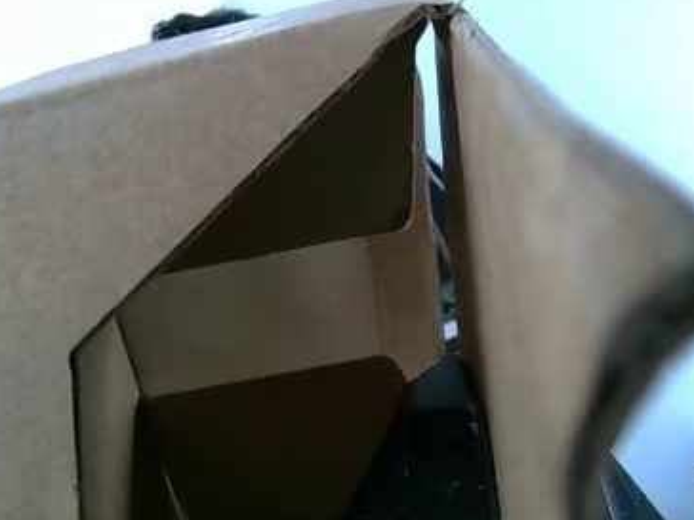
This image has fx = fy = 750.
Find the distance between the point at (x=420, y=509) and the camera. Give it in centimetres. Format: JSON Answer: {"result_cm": 6.4}
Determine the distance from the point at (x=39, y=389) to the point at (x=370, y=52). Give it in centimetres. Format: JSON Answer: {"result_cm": 3.5}
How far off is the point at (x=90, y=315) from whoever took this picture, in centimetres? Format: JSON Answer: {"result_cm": 5.5}
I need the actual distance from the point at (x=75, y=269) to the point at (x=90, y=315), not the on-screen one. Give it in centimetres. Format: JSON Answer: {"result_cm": 0.3}
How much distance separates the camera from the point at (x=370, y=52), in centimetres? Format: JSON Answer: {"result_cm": 5.8}
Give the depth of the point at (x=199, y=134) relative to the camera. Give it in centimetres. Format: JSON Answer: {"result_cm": 5.7}
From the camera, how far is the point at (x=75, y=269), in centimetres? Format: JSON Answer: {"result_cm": 5.6}
